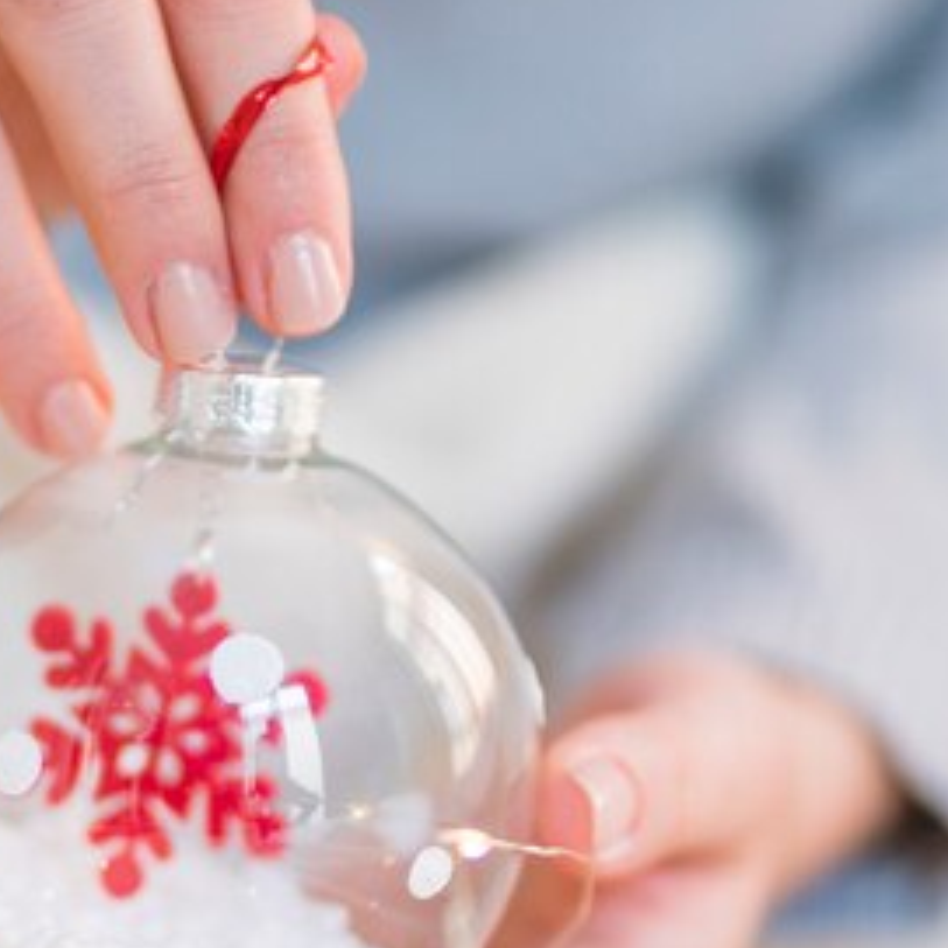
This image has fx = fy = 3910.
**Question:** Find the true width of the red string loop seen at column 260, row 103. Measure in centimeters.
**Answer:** 0.3 centimeters

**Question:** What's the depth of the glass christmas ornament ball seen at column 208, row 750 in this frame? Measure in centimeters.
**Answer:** 46.9 centimeters

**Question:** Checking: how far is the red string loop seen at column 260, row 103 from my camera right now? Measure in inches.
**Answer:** 18.1 inches

